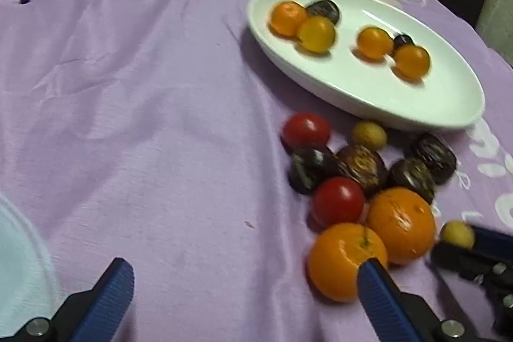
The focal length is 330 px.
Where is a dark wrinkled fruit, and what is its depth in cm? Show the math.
Position in the image: (313, 163)
Endpoints: (289, 181), (332, 152)
Span in the image = √((332 − 289)² + (181 − 152)²) = 52 px
Real span ≈ 3.1 cm
Depth = focal length × real span / span in the image = 330 × 3.1 / 52 = 19.7 cm
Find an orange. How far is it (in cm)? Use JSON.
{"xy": [334, 261], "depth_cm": 14.5}
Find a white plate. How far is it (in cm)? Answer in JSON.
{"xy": [449, 98], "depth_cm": 28.7}
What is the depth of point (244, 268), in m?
0.16
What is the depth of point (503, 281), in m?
0.12
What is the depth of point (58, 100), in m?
0.22
